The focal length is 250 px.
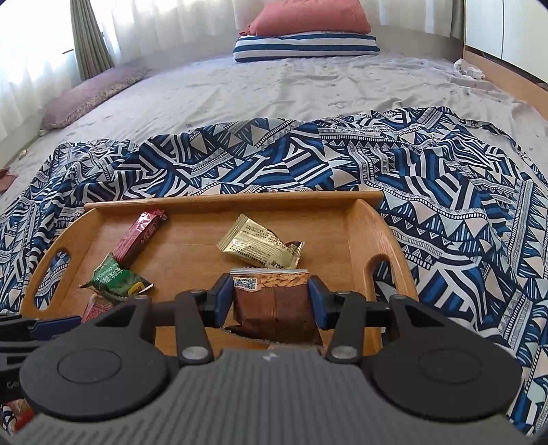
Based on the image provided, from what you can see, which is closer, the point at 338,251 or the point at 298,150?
the point at 338,251

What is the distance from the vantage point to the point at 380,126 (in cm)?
38.4

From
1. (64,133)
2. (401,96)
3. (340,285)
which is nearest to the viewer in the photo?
(340,285)

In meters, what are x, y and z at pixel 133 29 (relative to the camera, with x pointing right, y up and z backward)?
(-0.861, 1.186, -1.106)

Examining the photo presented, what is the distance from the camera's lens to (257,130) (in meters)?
0.371

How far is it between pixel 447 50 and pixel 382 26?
438 mm

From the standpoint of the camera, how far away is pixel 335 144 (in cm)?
35.5

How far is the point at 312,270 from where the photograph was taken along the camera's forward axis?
208 mm

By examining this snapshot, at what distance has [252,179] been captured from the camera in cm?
32.0

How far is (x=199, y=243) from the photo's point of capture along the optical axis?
24.1cm

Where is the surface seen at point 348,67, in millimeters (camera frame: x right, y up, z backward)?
(267, 514, -735)

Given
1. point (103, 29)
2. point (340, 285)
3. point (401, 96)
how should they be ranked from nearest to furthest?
point (340, 285), point (401, 96), point (103, 29)

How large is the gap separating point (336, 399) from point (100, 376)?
0.052 metres

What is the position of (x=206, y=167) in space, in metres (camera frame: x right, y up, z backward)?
(-0.091, 0.072, -0.352)

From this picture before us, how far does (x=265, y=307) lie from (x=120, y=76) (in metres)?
1.578

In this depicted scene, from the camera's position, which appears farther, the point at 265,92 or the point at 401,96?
the point at 265,92

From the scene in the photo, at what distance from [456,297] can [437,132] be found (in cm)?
33.6

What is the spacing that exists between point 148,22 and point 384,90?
57.67 inches

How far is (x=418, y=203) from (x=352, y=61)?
2.678 ft

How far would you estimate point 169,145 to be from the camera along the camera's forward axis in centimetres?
37.5

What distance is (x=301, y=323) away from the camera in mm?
121

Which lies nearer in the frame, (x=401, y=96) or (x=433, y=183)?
(x=433, y=183)

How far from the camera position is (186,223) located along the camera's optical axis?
10.36 inches
